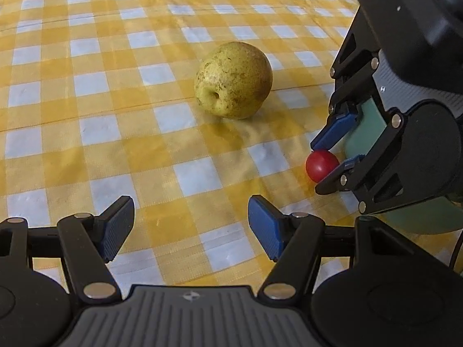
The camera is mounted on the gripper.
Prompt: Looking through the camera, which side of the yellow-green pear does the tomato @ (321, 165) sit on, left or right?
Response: Right

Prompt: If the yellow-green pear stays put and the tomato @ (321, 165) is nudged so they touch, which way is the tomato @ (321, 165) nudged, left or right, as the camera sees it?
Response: Left

